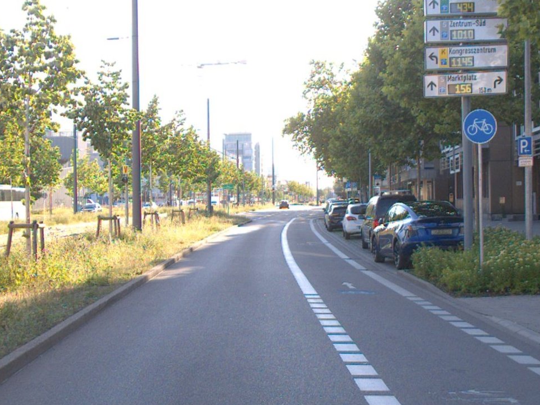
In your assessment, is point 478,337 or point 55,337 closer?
point 55,337

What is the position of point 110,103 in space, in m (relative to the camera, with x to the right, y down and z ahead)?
(-4.81, -2.84, 27.12)

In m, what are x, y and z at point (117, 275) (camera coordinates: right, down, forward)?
(-2.93, 1.33, 17.31)

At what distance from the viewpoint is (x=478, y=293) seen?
15896 millimetres

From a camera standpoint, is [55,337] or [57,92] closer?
[55,337]

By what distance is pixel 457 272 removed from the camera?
54.7ft

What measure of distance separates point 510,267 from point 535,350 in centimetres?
680

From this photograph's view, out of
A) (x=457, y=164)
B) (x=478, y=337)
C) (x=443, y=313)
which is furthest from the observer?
(x=457, y=164)

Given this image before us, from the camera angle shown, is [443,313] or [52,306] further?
[443,313]

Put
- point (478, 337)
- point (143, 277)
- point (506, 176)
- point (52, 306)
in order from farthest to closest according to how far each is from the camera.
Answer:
point (506, 176) > point (143, 277) > point (52, 306) > point (478, 337)

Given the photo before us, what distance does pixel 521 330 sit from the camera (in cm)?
1121

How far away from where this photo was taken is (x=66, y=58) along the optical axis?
17.3m

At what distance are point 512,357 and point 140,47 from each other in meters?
25.7

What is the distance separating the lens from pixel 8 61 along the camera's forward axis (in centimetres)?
1715

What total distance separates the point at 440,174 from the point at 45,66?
181 feet

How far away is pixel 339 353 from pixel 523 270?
314 inches

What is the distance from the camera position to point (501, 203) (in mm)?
53976

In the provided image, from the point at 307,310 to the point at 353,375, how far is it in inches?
194

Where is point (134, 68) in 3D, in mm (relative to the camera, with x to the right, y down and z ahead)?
(-4931, -4635, 32618)

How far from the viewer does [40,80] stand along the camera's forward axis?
57.8ft

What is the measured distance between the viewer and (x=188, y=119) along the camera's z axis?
161 feet

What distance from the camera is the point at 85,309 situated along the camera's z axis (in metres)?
11.6

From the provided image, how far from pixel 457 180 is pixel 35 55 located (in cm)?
5541
